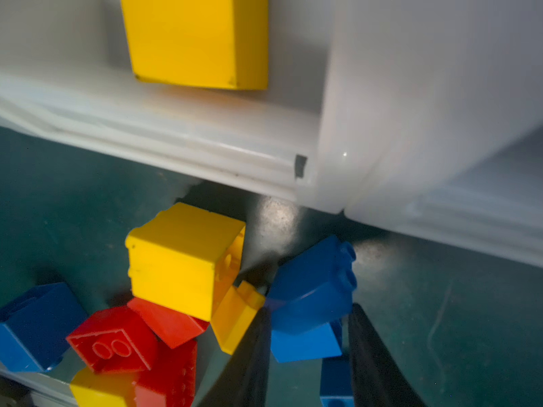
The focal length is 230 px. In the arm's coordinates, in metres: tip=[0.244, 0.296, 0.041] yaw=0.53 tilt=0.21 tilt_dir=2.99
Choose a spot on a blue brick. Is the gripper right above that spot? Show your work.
Blue brick: at (313, 282)
Spot straight below the gripper: (301, 317)
Gap right in the image ≈ 0.004 m
Gap up in the image ≈ 0.014 m
Image right, in the arm's axes = (cos(yaw), sin(yaw)) = (cos(0.53), sin(0.53)) = (0.863, 0.506)
Image up, in the arm's axes = (-sin(yaw), cos(yaw)) = (-0.506, 0.863)
Move = gap right × image right + gap up × image up = 0.004 × (0.863, 0.506) + 0.014 × (-0.506, 0.863) = (-0.004, 0.014) m
Goal = tip + move = (0.244, 0.296) + (-0.004, 0.014) = (0.240, 0.310) m
Length of the move = √((-0.004)² + 0.014²) = 0.015 m
Lined up (within 0.02 m)? 0.015 < 0.02, so yes
